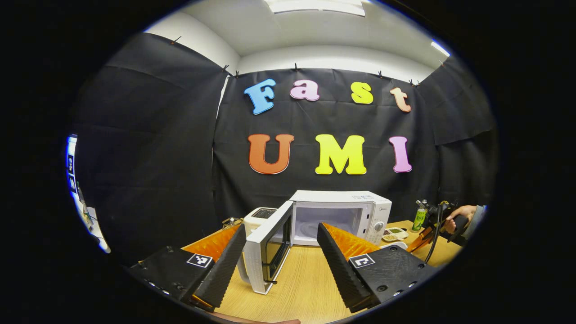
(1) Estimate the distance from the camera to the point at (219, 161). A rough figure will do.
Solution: around 935 millimeters
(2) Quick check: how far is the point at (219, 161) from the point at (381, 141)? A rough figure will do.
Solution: around 1137 millimeters
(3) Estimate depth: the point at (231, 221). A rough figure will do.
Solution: around 526 millimeters
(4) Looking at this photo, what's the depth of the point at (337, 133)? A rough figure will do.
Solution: around 883 millimeters
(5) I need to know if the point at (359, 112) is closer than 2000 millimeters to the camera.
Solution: yes
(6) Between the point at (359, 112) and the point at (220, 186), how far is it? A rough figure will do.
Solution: around 1141 millimeters
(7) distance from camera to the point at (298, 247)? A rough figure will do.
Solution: around 491 millimeters
